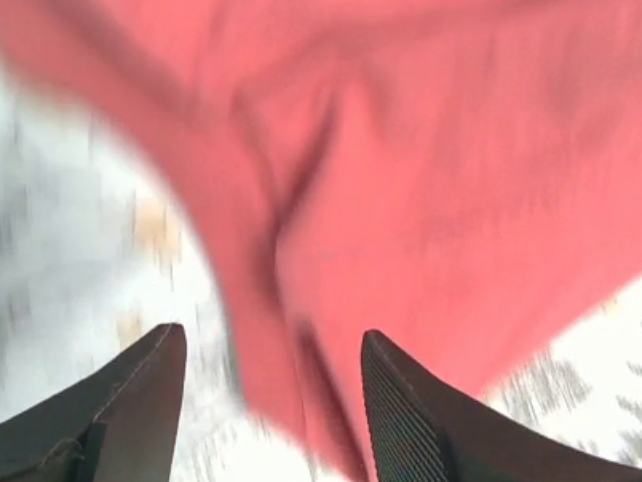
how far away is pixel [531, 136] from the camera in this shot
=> Approx. 25.5cm.
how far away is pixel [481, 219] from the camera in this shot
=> Approx. 25.9cm.
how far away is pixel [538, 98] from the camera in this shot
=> Approx. 25.1cm.
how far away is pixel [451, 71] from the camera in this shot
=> Approx. 23.8cm.
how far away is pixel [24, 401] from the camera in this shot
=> Approx. 22.5cm.
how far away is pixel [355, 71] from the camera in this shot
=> Approx. 22.5cm.
